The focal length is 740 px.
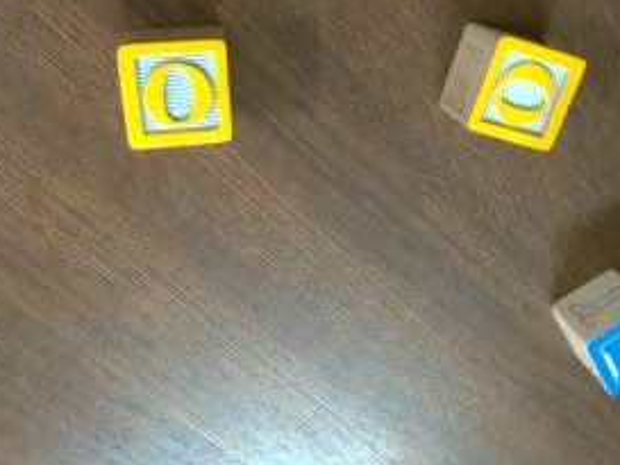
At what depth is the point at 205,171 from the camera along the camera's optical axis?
0.831 ft

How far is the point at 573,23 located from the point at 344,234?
0.108 meters

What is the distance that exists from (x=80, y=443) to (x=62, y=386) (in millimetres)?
27

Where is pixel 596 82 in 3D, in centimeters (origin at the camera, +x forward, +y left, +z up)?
(26.1, -10.1, 5.3)

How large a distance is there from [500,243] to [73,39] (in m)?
0.168

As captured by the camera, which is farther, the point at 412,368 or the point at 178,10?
the point at 412,368

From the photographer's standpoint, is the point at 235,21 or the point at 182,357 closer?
the point at 235,21

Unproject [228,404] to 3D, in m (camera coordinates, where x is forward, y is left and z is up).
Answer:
(0.291, 0.032, -0.068)

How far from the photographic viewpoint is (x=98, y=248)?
258 millimetres

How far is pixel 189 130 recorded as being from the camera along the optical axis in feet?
0.710

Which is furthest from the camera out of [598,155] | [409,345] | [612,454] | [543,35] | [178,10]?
[612,454]

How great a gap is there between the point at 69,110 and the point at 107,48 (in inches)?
0.93

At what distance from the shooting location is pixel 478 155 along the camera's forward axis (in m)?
0.266

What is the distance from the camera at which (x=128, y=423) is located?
288 mm

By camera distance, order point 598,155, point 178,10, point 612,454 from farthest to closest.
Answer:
point 612,454
point 598,155
point 178,10

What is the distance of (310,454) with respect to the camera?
1.007ft

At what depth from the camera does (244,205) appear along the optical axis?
0.260m

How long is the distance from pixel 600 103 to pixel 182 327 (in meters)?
0.173

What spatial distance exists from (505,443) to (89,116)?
21.9cm

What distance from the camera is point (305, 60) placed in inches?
9.57

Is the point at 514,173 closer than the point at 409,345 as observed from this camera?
Yes

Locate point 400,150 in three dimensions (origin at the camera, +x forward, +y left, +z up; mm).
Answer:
(260, -32, 29)

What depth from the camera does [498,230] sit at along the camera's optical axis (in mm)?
278
